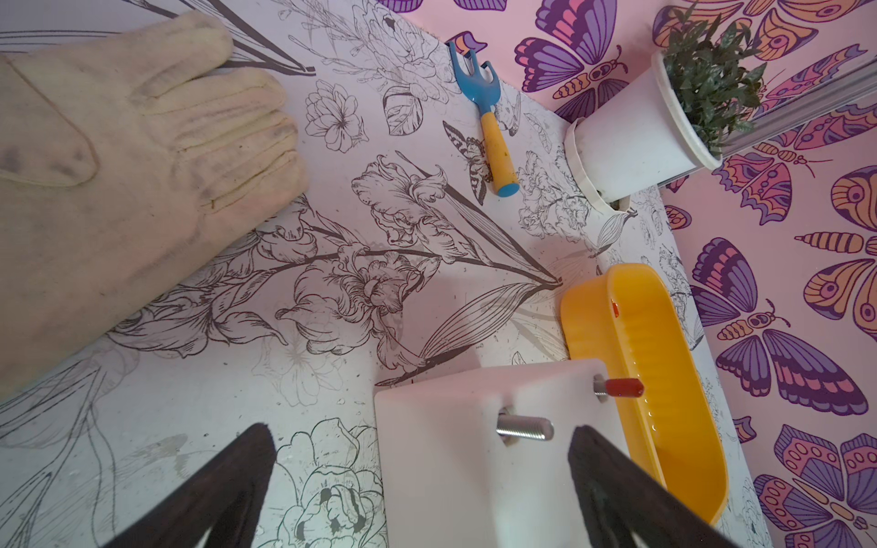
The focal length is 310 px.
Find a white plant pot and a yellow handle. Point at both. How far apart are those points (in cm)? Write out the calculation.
White plant pot: at (635, 145), depth ≈ 41.7 cm
Yellow handle: at (507, 185), depth ≈ 34.0 cm
Offset across the image ≈ 20.8 cm
Depth offset = 41.7 − 34.0 = 7.7 cm
Total distance = √(offset across the image² + depth offset²) = √(20.8² + 7.7²) = 22.2 cm
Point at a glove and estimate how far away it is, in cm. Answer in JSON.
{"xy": [150, 158], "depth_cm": 17.6}
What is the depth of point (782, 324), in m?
0.573
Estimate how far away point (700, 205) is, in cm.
69.4
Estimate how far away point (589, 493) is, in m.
0.085
